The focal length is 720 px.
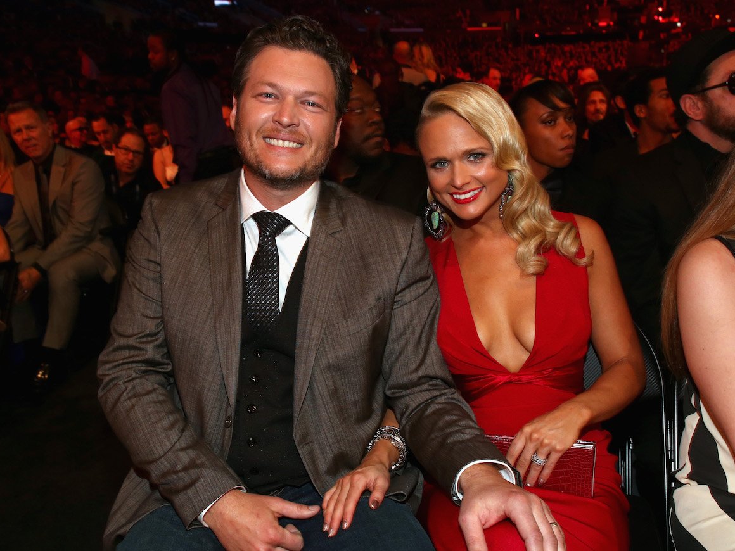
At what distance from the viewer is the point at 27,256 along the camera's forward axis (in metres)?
4.61

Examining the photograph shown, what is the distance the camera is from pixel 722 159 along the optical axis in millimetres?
3008

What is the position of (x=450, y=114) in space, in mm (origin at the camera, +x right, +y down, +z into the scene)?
(259, -501, 2222)

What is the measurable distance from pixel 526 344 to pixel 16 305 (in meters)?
3.41

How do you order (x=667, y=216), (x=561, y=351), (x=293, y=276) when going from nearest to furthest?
(x=293, y=276)
(x=561, y=351)
(x=667, y=216)

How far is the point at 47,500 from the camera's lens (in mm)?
3075

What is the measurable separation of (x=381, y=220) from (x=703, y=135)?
6.47ft

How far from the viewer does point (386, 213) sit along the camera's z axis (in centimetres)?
188

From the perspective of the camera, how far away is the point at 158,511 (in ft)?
5.48

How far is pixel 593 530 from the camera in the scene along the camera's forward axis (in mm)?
1698

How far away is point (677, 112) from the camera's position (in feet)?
10.8

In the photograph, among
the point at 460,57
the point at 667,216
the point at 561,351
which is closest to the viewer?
the point at 561,351

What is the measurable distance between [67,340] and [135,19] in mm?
16029

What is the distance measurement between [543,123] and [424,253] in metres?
1.76

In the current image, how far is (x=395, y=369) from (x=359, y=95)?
6.60ft

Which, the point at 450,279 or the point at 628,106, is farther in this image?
the point at 628,106

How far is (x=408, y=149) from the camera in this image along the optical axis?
4214 mm

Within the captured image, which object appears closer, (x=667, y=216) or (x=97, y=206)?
(x=667, y=216)

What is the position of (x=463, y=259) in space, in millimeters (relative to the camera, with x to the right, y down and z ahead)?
(308, -52, 2292)

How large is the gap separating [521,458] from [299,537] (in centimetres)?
61

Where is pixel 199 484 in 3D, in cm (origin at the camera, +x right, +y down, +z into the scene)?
(-37, 46, 157)

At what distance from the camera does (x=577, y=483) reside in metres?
1.82

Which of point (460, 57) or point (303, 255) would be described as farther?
point (460, 57)
